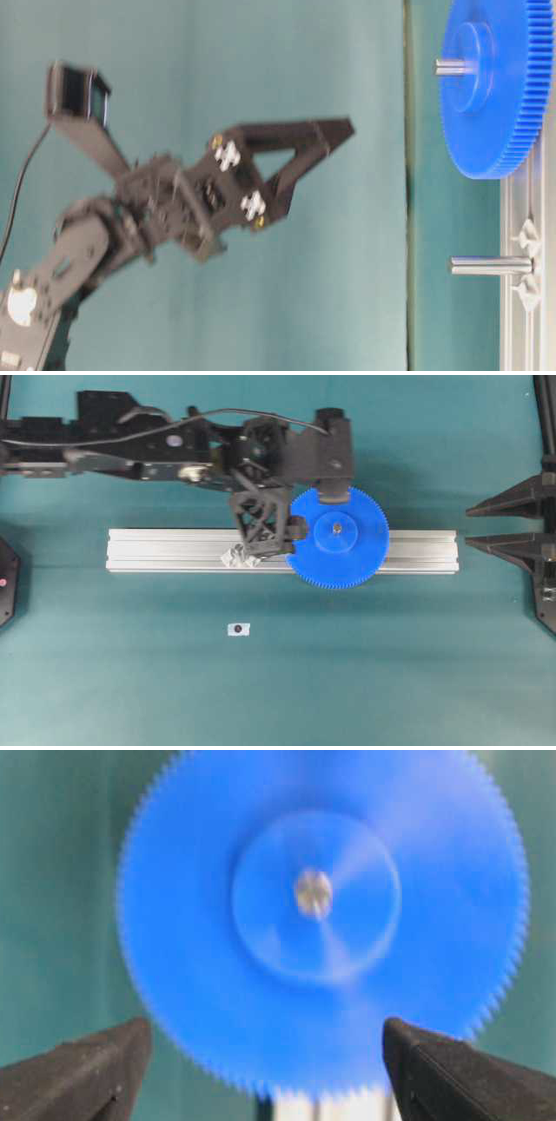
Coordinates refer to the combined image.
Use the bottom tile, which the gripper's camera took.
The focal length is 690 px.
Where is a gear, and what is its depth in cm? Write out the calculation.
Pixel: (320, 989)
Edge pixels: (119, 923), (526, 923)
Size in pixels = 526 − 119 = 407 px
Real size ≈ 15.2 cm
Depth = focal length × real size / size in pixels = 690 × 15.2 / 407 = 25.8 cm
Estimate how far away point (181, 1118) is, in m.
0.311
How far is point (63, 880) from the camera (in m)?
0.316
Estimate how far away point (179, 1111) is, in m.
0.312
